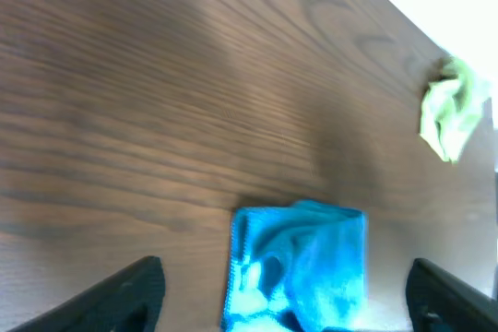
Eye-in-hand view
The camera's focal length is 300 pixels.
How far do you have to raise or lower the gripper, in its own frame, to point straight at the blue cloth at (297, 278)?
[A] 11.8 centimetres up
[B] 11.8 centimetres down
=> [B]
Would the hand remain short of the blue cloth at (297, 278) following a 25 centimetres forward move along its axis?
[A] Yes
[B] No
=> [B]
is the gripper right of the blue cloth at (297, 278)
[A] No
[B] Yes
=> [A]
